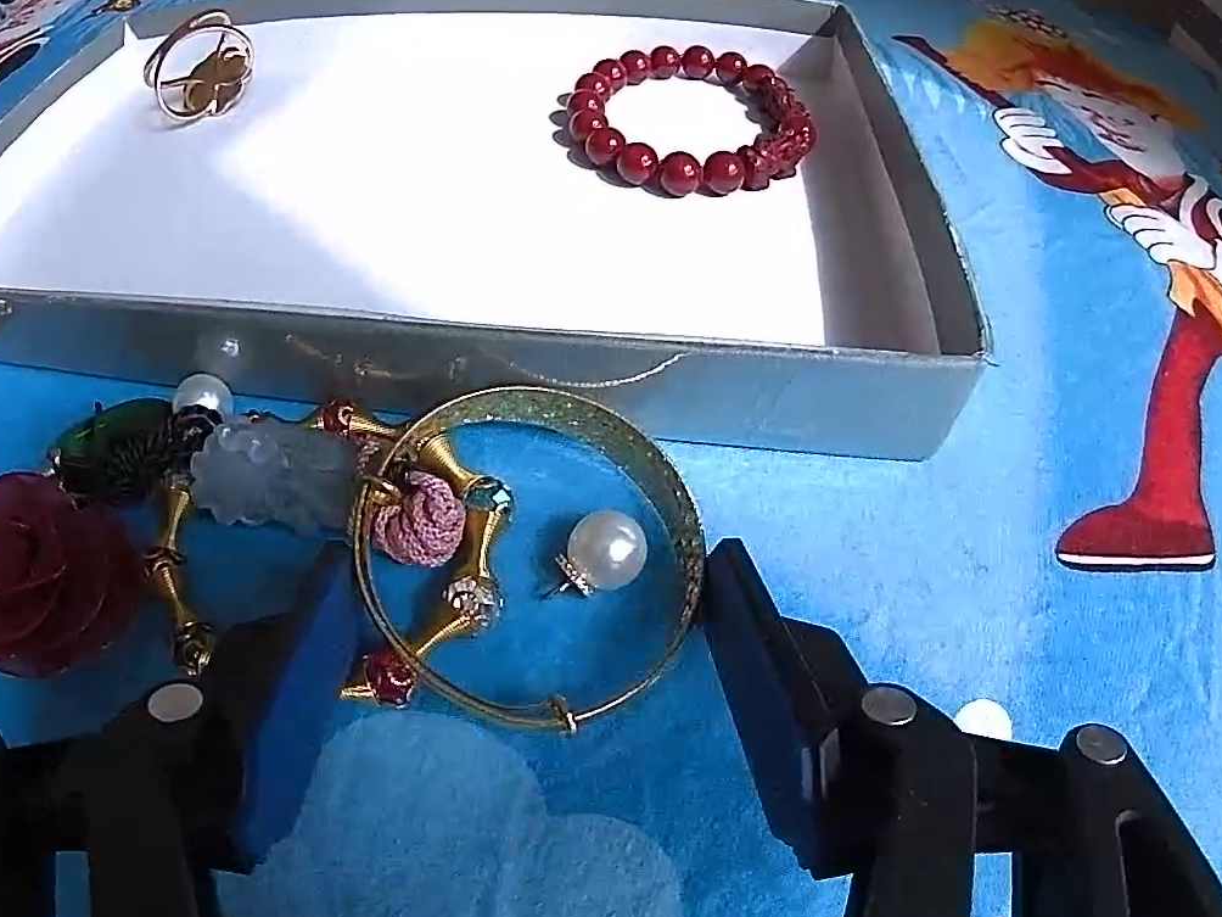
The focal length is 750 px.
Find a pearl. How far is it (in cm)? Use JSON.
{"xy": [605, 551], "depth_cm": 12.3}
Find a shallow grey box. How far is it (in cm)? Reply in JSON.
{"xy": [890, 386], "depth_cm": 12.4}
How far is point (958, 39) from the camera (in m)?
0.289
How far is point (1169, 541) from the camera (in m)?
0.122
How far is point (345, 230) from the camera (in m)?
0.197
